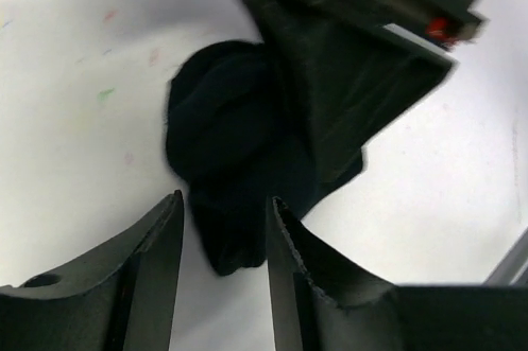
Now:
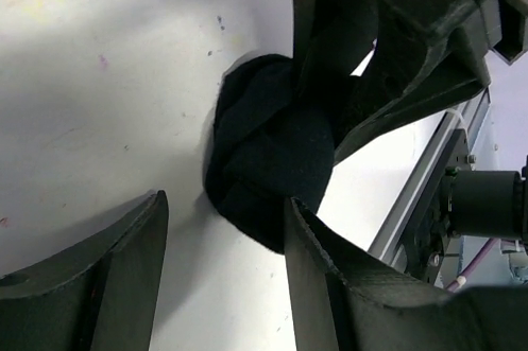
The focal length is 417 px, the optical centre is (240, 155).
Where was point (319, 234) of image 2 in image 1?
on the gripper
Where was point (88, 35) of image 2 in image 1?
[118, 138]
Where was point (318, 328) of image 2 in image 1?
on the gripper
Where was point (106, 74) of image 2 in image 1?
[132, 165]
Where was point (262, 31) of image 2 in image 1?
hidden
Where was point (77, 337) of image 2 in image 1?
on the gripper
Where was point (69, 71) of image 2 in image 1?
[102, 165]
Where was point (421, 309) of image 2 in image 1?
on the gripper
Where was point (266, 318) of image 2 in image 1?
out of view
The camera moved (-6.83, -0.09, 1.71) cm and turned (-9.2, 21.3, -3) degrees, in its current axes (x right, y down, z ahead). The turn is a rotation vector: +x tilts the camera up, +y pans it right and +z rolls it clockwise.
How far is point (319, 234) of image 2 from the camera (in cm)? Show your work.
Same point in image 1: it moves with the camera, so can't triangulate
Estimated depth ≈ 10.4 cm
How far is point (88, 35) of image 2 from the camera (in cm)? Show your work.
Same point in image 1: (118, 138)
Lens distortion: small
Corrected for the turn = (118, 138) rotated by (9.2, -21.3, 3) degrees = (-84, 45)
Shift in x = -84 - 88 = -172 px
Pixels from centre = -84 - 240 = -324 px
Depth = (focal length · move right - pixels from centre · move ahead) / shift = (417 · (-6.83) - (-324) · 1.71) / (-172) = (-2848.11 - (-554.04)) / (-172) = -2294.07 / (-172) = 13.3 cm
